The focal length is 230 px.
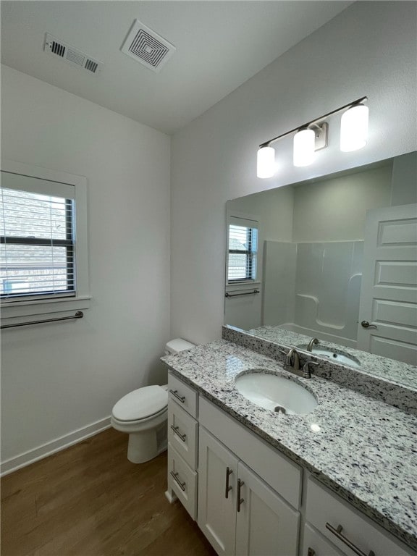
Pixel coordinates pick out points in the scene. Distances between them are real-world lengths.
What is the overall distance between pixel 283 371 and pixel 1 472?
200cm

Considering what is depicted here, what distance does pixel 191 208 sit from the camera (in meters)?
2.00

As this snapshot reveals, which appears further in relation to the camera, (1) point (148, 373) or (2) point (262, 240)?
(1) point (148, 373)

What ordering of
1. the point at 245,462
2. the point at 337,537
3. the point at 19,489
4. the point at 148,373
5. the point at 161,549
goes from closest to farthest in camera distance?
1. the point at 337,537
2. the point at 245,462
3. the point at 161,549
4. the point at 19,489
5. the point at 148,373

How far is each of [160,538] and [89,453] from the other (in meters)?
0.84

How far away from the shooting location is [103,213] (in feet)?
6.05

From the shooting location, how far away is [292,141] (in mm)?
1289

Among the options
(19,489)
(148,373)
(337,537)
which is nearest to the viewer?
(337,537)

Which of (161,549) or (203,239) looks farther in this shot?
(203,239)

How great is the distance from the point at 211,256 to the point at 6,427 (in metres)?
1.85

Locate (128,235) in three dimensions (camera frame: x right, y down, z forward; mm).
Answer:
(-698, -369, 1992)

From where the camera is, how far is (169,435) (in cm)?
136

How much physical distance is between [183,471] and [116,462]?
75 centimetres

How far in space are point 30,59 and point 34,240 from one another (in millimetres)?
1080

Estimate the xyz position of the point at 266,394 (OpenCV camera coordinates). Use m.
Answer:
(0.30, 0.61, 1.20)

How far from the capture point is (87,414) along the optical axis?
1.90 m

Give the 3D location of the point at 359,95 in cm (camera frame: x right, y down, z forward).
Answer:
(68, -83, 104)

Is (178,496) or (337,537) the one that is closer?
(337,537)

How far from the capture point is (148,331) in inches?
86.5

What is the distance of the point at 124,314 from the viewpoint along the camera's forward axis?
203cm

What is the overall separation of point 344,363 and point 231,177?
1.35 m

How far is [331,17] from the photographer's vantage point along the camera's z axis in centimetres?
110

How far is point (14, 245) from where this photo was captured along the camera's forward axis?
1.49 m
